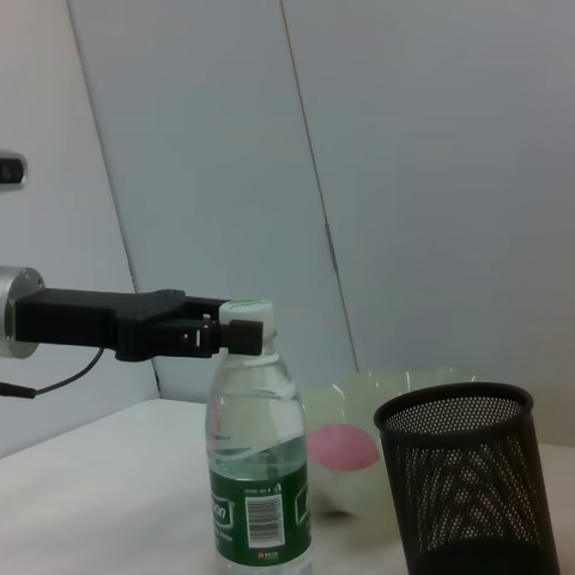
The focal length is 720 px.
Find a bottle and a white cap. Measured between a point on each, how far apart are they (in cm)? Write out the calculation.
Bottle: pixel (254, 412), depth ≈ 42.6 cm
White cap: pixel (252, 310), depth ≈ 42.8 cm
Offset in the image plane ≈ 6.0 cm
Depth offset = 42.8 - 42.6 = 0.2 cm
Total distance = √(offset in the image plane² + depth offset²) = √(6.0² + 0.2²) = 6.0 cm
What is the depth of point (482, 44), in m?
0.531
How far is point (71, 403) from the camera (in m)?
0.956
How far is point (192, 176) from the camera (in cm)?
84.6
